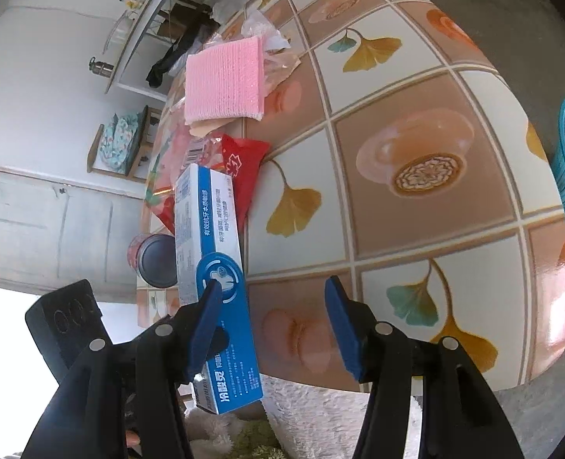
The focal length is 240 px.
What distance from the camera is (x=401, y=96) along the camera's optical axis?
0.118m

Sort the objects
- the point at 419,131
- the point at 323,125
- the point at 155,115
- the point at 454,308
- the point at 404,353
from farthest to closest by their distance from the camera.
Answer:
1. the point at 155,115
2. the point at 323,125
3. the point at 419,131
4. the point at 454,308
5. the point at 404,353

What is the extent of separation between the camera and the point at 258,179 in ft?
0.659

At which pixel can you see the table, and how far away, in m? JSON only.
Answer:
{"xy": [410, 85], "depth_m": 0.113}

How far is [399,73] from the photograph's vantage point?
4.66 inches

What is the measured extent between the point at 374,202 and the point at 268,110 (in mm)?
143

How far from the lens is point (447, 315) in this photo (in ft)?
0.290

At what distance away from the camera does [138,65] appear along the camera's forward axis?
140.9 centimetres

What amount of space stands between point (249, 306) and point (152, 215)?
329 millimetres

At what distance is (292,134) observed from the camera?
18.1cm

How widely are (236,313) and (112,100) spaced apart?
2.044 metres

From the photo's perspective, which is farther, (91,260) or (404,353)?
(91,260)

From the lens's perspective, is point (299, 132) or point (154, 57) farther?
point (154, 57)

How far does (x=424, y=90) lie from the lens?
107mm

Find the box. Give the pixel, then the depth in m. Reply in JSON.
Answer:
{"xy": [216, 233], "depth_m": 0.177}

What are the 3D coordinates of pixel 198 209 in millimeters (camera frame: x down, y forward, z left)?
(-15, 174, 64)

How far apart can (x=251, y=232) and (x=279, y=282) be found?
0.171ft

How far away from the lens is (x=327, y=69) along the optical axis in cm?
16.3

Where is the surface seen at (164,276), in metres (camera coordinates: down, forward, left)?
(0.056, 0.252, 0.137)
